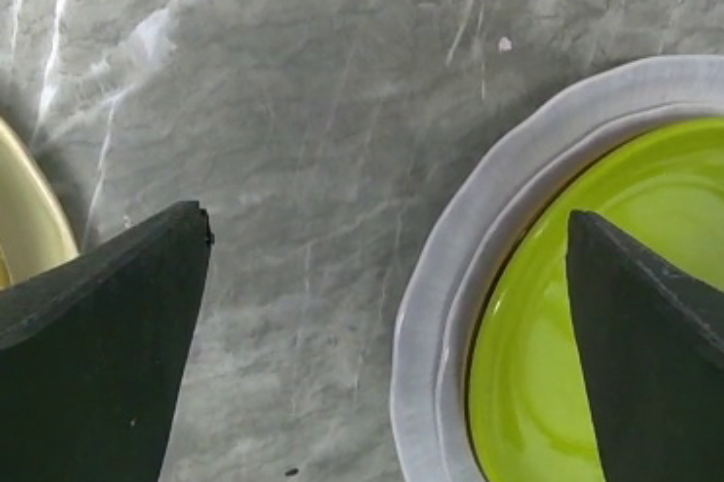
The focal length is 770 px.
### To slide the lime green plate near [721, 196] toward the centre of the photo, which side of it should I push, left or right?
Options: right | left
right

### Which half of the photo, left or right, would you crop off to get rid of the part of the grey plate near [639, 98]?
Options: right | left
right

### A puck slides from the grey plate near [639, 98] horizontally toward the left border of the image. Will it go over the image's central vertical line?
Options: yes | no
yes

